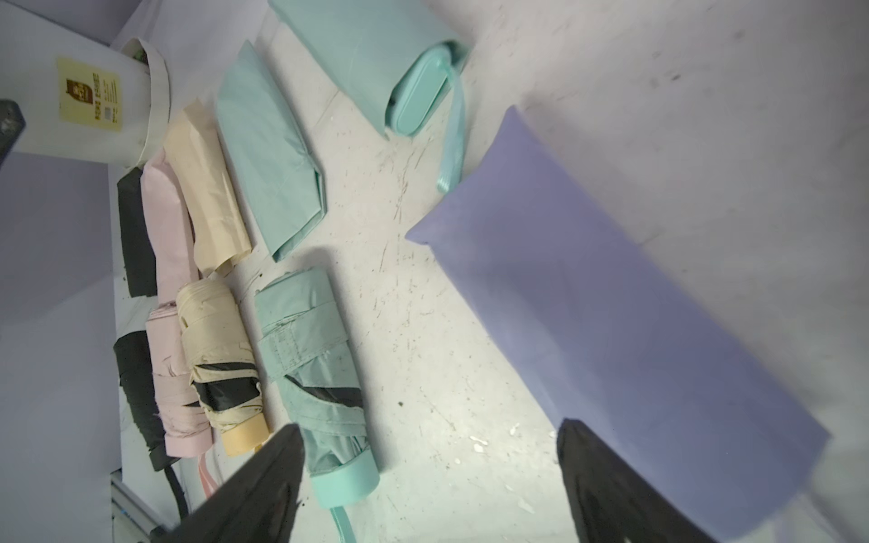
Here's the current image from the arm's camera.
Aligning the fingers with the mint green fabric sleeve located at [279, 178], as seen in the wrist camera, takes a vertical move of 3.6 centimeters up.
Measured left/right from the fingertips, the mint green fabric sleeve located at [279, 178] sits 13.2 centimeters to the left.
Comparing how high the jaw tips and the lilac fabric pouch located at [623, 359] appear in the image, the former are lower.
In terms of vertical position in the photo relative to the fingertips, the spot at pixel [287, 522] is further down.
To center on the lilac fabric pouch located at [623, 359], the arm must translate right.
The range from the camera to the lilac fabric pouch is 14.6 centimeters.
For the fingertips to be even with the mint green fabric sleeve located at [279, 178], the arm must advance 20.5 centimeters.
